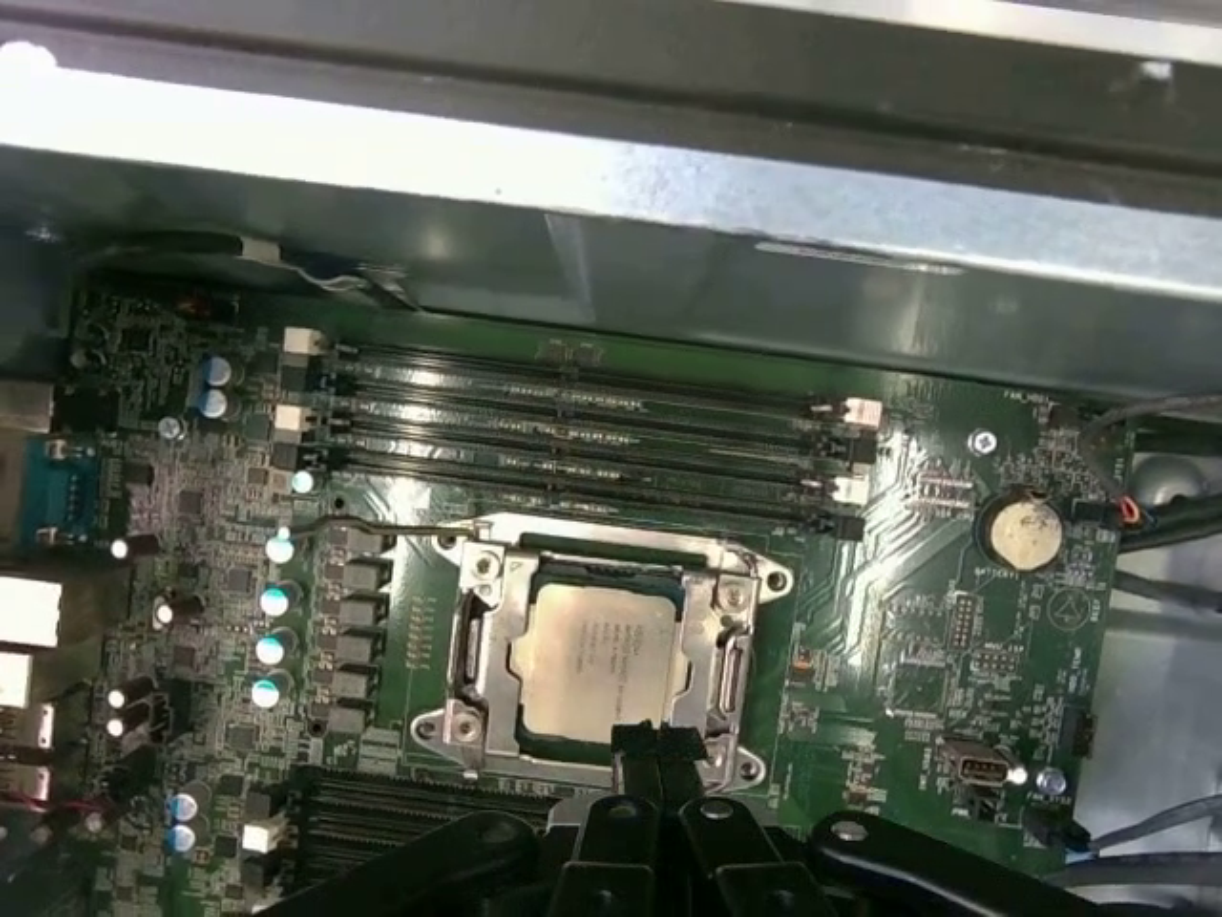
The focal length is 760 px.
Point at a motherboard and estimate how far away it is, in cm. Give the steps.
Pixel: (422, 549)
Opposite edges: (122, 598), (1109, 577)
Size in pixels = √((1109 − 122)² + (598 − 577)²) = 987 px
Physical size ≈ 28.8 cm
Distance = focal length × physical size / size in pixels = 760 × 28.8 / 987 = 22.2 cm
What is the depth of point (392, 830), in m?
0.22
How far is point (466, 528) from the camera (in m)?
0.21
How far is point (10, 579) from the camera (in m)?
0.19
